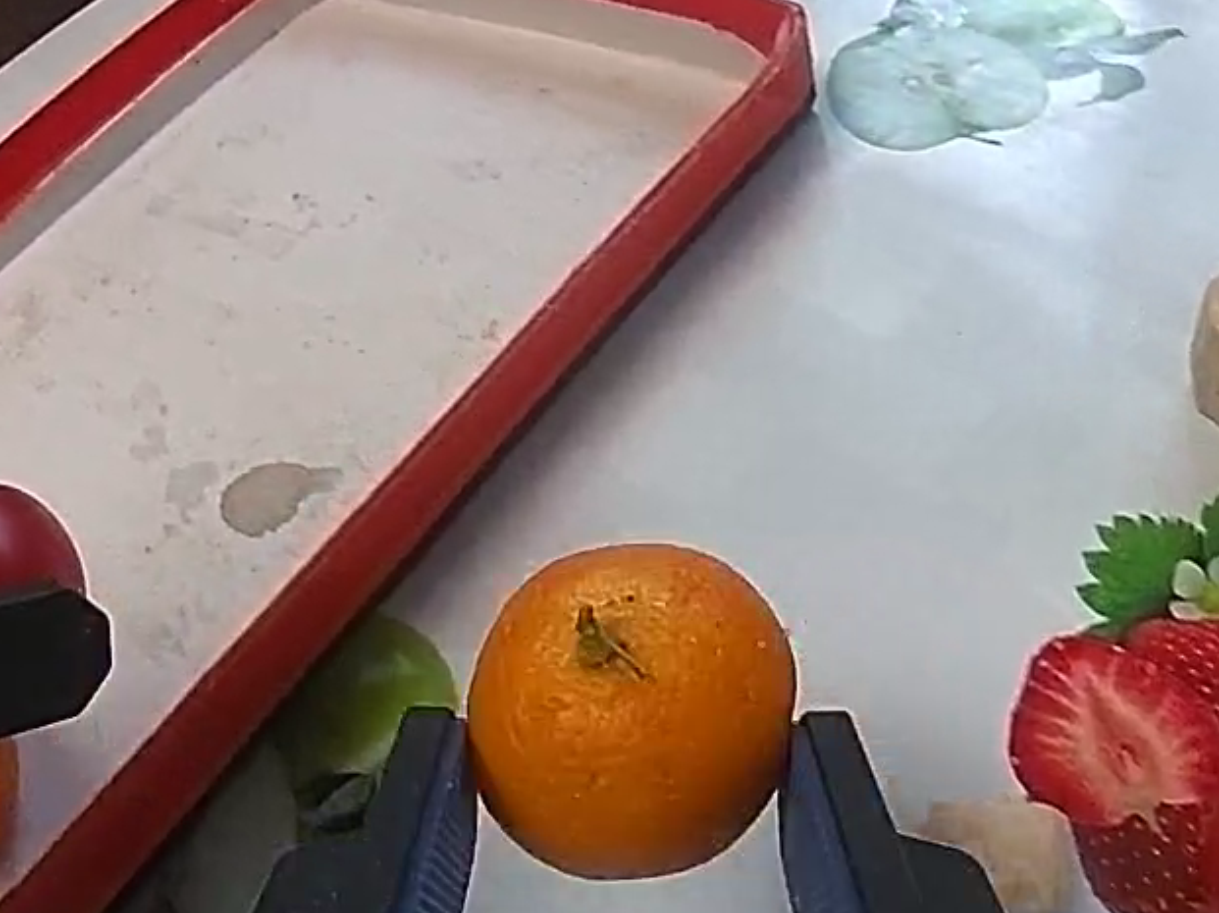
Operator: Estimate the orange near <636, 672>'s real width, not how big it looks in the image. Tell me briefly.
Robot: 0.032 metres wide.
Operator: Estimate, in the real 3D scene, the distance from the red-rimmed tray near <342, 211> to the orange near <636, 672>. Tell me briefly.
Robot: roughly 0.231 metres
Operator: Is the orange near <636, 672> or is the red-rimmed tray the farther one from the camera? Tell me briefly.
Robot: The red-rimmed tray.
